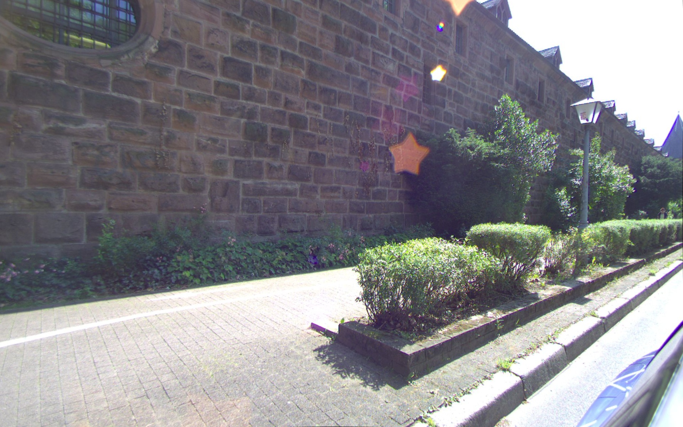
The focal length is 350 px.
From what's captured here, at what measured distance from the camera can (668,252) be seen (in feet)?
35.0

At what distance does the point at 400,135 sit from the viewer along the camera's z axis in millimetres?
11006

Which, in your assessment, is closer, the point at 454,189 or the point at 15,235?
the point at 15,235

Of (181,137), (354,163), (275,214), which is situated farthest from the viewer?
(354,163)

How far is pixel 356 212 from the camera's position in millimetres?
9880

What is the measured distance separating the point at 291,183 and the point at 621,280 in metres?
6.83

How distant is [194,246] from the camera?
6.38 metres

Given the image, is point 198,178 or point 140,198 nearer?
point 140,198

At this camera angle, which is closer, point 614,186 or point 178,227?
point 178,227

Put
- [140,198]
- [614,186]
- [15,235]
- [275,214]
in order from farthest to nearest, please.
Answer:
1. [614,186]
2. [275,214]
3. [140,198]
4. [15,235]

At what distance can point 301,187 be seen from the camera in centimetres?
865

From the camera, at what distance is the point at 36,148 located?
537 cm

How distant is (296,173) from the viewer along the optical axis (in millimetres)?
8445

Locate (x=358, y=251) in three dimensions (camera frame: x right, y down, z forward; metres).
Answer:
(0.48, 0.90, 7.90)

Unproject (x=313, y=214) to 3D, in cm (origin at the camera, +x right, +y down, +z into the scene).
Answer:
(-60, 11, 890)

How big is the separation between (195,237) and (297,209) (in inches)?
98.0

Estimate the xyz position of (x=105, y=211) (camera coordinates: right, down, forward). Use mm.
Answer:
(-3921, 30, 5980)

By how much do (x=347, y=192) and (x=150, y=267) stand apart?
5.27 m

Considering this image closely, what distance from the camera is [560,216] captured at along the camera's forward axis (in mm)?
17426

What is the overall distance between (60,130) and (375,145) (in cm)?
723

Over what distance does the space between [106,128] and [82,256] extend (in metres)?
2.08

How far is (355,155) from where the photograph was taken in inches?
385

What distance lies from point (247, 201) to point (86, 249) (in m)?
3.00
